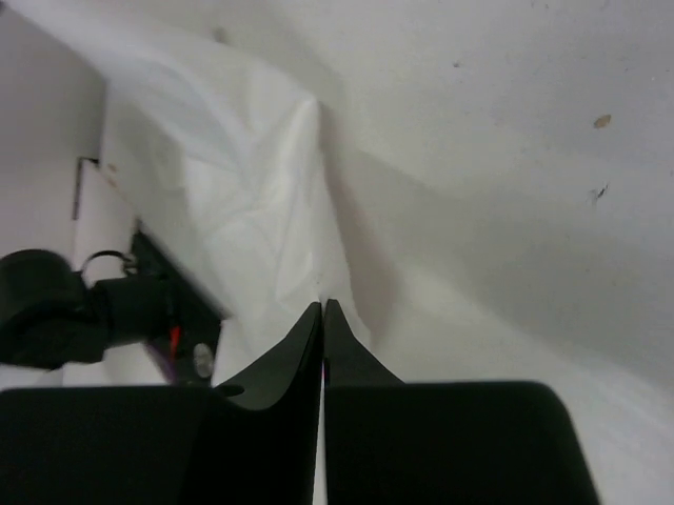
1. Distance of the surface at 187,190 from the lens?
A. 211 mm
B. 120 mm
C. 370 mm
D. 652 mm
C
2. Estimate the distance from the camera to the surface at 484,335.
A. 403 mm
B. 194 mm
B
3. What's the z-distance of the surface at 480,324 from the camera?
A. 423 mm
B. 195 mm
B
